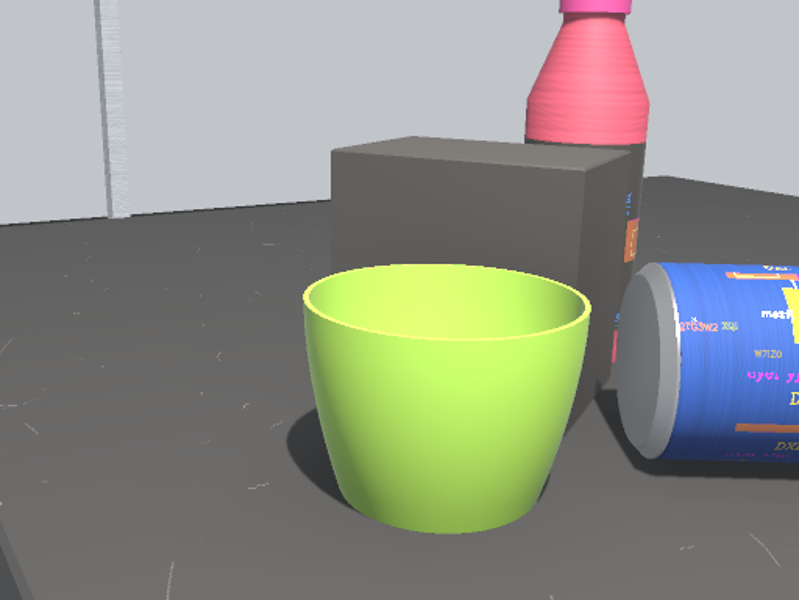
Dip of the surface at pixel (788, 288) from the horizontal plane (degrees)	24°
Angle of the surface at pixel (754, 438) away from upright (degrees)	27°
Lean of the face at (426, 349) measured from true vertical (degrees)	2°
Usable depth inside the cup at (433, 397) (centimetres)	5.3 cm
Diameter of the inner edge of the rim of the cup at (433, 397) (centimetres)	8.2 cm
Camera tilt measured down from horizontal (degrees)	16°
